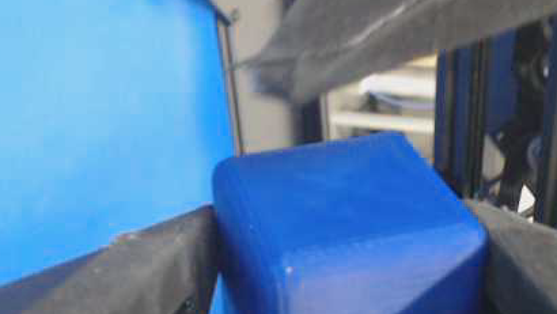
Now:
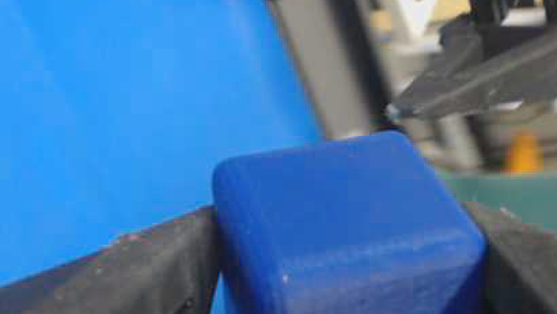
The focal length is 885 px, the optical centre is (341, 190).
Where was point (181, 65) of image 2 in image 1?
[103, 80]
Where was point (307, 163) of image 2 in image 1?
moved
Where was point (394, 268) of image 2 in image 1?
moved
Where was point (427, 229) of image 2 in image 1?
moved
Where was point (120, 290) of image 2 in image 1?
on the gripper
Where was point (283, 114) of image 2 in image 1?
[205, 152]
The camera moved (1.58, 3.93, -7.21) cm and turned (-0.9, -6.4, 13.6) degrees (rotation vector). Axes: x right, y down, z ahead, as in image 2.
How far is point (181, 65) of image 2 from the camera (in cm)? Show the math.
Same point in image 1: (103, 80)
Lens distortion: small
Without the rotation = (103, 80) rotated by (0.9, 6.4, -13.6) degrees = (185, 115)
Parallax in y = 115 - 65 = 50 px
Pixels from centre = 115 - 190 = -75 px
Depth = (focal length * move down - pixels from centre * move ahead) / parallax = (885 * 3.93 - (-75) * (-7.21)) / 50 = (3478.05 - 540.75) / 50 = 2937.3 / 50 = 58.7 cm
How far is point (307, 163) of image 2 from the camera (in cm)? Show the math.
Same point in image 1: it moved, so can't triangulate
Depth: about 16.4 cm
